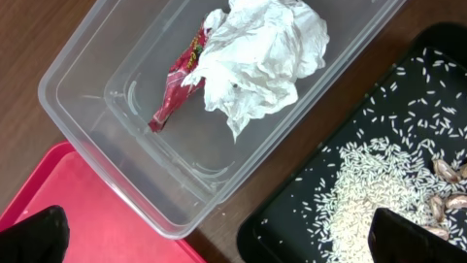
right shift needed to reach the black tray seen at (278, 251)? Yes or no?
yes
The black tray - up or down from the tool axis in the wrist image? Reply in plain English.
Go down.
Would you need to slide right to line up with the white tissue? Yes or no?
yes
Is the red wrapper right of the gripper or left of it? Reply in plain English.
It's left for the red wrapper.
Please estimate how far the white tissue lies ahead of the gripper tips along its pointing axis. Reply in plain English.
Approximately 8.5 inches.
